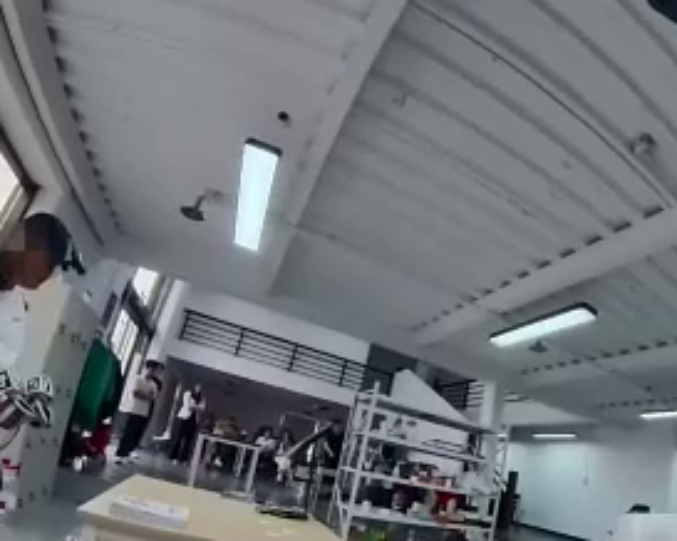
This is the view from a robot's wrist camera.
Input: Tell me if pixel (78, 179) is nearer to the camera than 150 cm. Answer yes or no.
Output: No
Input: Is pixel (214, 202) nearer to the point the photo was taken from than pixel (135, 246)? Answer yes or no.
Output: Yes
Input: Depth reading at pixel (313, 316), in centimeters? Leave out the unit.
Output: 449
